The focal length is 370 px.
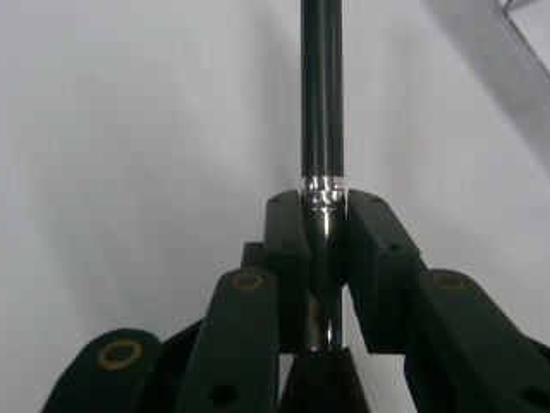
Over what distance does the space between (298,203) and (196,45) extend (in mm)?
106

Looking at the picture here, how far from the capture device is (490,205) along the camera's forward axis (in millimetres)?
140

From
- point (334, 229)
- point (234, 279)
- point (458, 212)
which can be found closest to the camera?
point (234, 279)

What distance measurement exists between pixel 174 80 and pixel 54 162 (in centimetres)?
6.3

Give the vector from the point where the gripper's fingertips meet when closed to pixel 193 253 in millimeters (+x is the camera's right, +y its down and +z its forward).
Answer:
(-45, 12, 39)

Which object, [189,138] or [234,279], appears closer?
[234,279]

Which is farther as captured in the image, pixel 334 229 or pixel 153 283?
pixel 153 283

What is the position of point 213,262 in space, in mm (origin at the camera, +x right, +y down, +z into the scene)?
(-24, 22, 149)

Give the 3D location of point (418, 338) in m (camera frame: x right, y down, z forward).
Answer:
(0.027, 0.024, 0.068)

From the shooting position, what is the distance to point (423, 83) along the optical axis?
5.94 inches

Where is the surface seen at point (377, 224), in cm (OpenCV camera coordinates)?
(2.3, 0.4, 8.2)

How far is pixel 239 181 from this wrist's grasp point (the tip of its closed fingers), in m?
0.052

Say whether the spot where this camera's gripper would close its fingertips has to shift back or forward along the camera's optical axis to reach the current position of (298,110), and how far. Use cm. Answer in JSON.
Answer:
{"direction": "forward", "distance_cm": 4.3}

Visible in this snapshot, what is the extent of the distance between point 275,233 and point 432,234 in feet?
0.277

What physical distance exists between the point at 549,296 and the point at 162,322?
146 mm

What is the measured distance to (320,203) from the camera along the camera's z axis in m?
0.094

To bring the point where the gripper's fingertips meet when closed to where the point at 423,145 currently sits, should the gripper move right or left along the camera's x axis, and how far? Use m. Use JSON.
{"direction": "right", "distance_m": 0.047}

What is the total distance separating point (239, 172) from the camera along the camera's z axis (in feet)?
0.504

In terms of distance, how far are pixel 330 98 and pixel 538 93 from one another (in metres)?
0.106

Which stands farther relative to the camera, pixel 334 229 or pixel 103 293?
pixel 103 293

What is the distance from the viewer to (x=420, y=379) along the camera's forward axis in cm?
6.8

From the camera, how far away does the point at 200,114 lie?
0.160 metres

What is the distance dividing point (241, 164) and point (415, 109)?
74 mm

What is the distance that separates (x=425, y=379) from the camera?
65 mm

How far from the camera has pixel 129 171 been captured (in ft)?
0.522

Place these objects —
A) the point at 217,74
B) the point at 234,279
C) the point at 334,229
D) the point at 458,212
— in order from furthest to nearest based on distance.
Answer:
the point at 217,74, the point at 458,212, the point at 334,229, the point at 234,279

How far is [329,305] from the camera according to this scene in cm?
9.1
